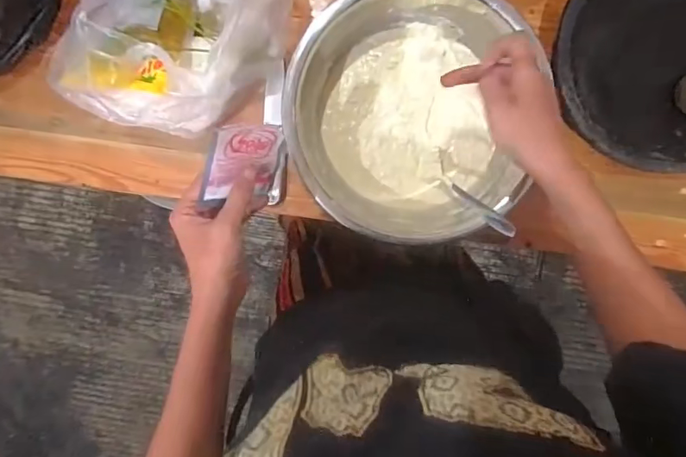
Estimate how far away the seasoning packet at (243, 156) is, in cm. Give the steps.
Opposite edges: (256, 124), (256, 206)
Real size ≈ 7.2 cm
Size in pixels = 206 - 124 = 82 px
Focal length ≈ 490 px
Distance = focal length · real size / size in pixels = 490 · 7.2 / 82 = 43.0 cm
